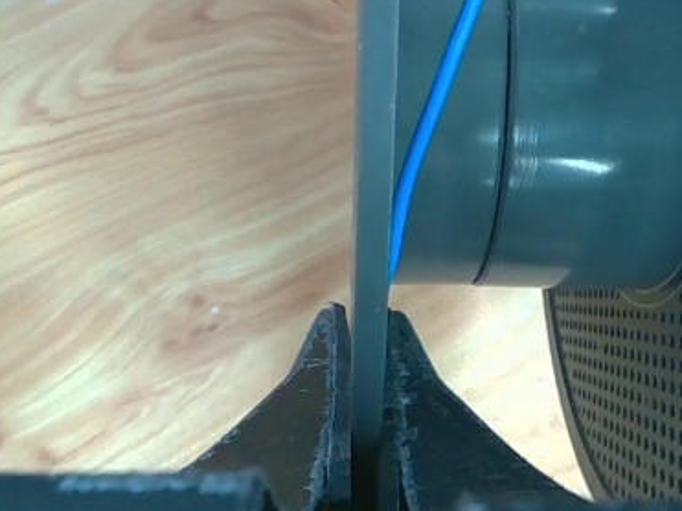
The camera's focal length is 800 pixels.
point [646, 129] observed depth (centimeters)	13.6
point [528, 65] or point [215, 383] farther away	point [215, 383]
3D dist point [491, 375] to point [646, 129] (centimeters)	18.6
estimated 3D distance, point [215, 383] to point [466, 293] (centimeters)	10.1
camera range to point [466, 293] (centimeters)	30.9
